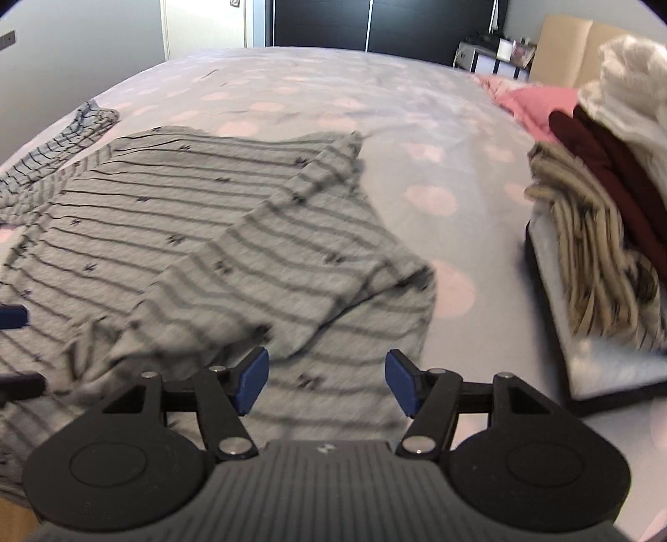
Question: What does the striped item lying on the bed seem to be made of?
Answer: Soft knit fabric

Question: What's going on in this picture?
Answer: A black gripper with blue-tipped fingers is in front of a bed where a grey striped garment is laid out, with a pile of folded fabrics to the right.

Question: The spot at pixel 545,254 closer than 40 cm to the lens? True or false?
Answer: true

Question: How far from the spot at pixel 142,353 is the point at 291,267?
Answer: about 15.4 cm

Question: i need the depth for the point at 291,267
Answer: about 28.1 cm

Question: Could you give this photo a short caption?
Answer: A striped grey garment lies spread on a bed beside a stack of folded clothes.

